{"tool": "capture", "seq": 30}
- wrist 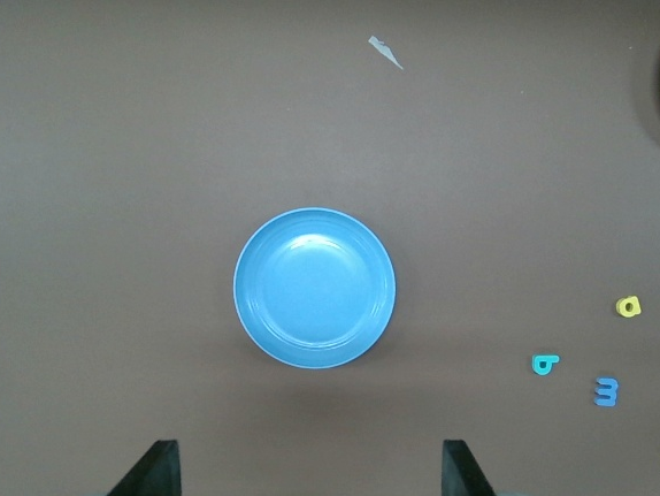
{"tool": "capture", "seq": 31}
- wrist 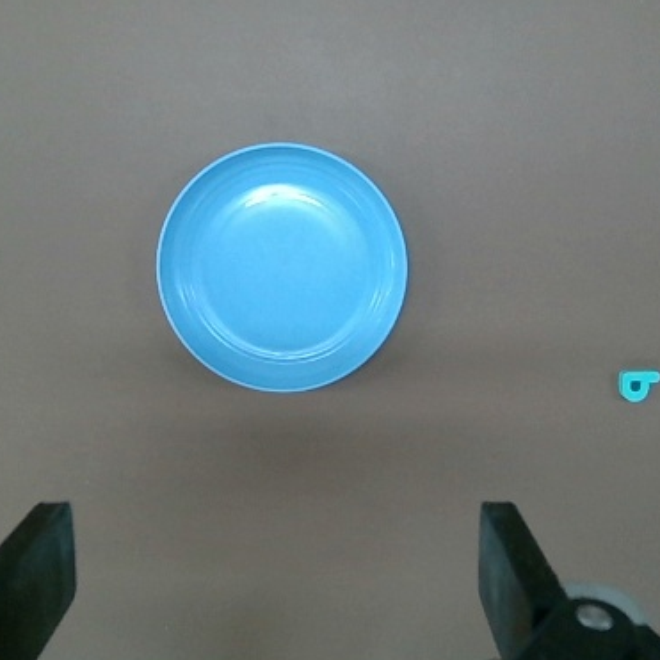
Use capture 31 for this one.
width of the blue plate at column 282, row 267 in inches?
7.8 inches
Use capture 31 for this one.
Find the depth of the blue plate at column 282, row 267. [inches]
22.1 inches
